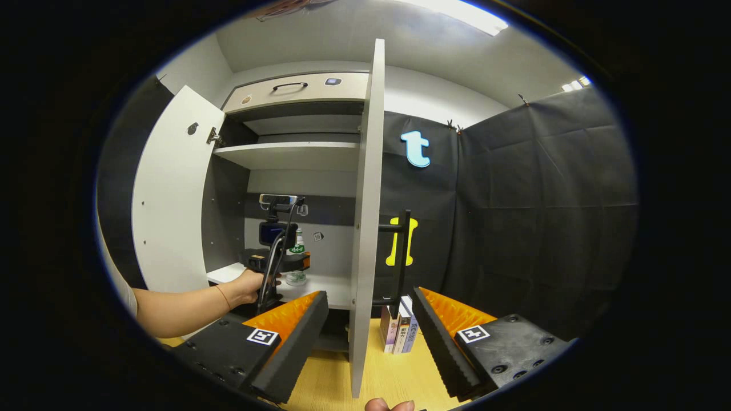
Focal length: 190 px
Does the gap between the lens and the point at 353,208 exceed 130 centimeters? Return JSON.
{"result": false}

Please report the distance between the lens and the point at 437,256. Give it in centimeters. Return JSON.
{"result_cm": 98.3}

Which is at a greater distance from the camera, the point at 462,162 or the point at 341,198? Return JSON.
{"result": "point at 462,162"}

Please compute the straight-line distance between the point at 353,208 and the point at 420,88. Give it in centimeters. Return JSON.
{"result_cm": 139.9}

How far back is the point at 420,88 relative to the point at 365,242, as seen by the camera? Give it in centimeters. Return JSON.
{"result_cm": 106.8}

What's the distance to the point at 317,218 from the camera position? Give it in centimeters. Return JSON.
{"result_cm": 69.9}

